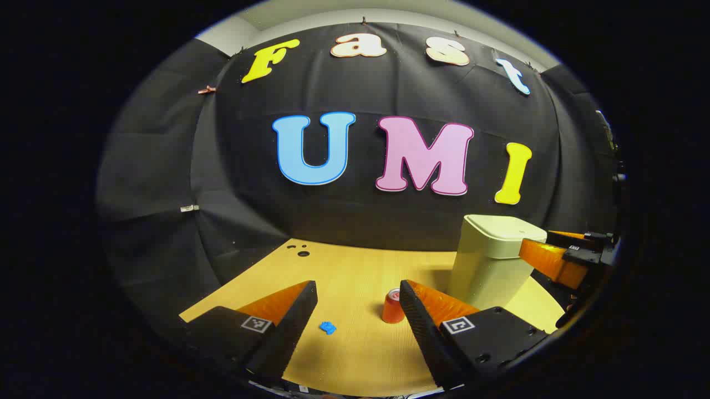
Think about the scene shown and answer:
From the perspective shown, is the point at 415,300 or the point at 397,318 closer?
the point at 415,300

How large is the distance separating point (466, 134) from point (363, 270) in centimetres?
69.4

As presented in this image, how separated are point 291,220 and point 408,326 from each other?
27.33 inches

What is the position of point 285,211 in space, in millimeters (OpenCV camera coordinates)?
(-310, 37, 752)

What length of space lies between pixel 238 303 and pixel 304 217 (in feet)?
1.60

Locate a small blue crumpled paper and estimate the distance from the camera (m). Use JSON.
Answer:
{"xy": [328, 327], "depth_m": 0.324}

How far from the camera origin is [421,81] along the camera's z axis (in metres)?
0.48

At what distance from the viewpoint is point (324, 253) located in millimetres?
753

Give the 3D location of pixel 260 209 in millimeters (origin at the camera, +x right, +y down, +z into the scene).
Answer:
(-453, 28, 770)

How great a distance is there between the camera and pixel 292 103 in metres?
0.58

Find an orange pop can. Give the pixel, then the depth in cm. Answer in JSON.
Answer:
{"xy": [392, 306], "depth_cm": 32.9}

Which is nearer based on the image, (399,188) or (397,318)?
(397,318)

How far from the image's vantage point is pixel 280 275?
55.1cm

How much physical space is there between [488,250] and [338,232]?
62.6 cm

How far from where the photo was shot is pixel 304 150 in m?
0.64

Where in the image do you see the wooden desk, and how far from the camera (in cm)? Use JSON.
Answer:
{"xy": [355, 271], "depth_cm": 61.4}

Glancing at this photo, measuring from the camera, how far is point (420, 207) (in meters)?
0.65

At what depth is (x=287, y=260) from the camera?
0.66 m

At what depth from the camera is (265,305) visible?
93 mm

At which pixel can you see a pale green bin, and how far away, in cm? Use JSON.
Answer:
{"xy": [490, 260], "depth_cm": 25.6}

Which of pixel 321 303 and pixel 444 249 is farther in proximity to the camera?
pixel 444 249
